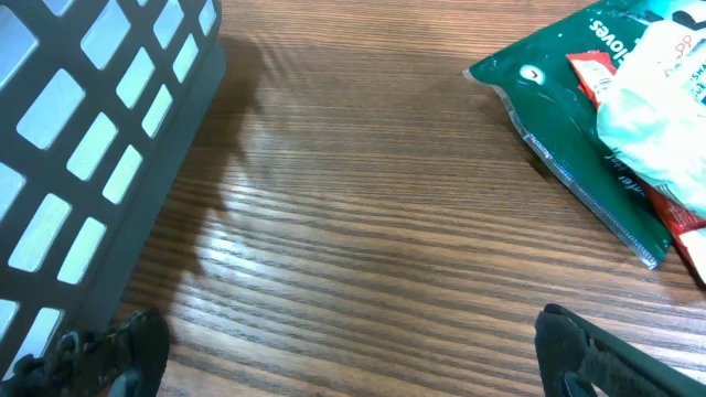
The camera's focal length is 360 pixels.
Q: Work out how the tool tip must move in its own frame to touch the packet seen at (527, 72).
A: right: 10.4 cm; up: 4.7 cm; forward: 15.4 cm
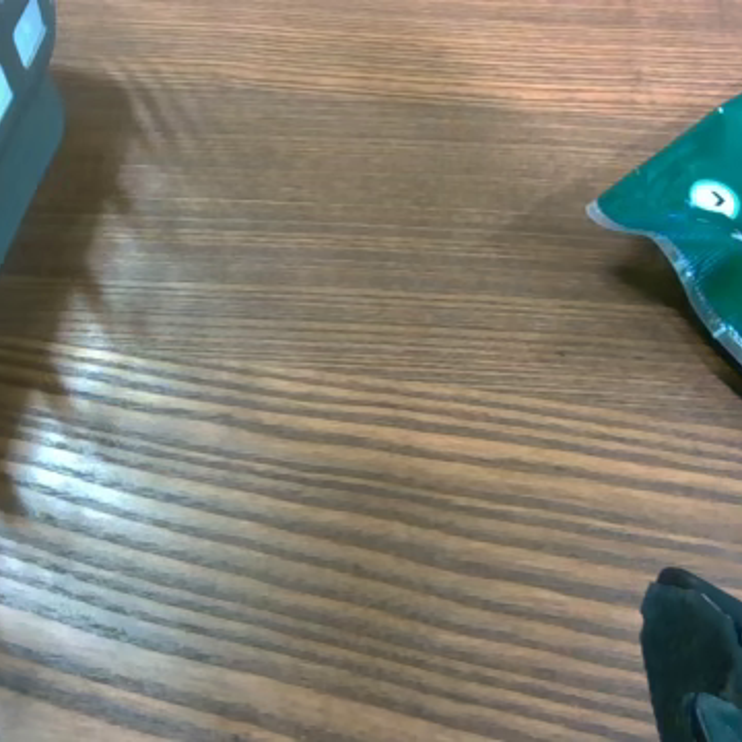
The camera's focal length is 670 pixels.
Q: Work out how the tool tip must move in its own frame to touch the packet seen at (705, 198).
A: right: 12.5 cm; up: 3.0 cm; forward: 13.8 cm
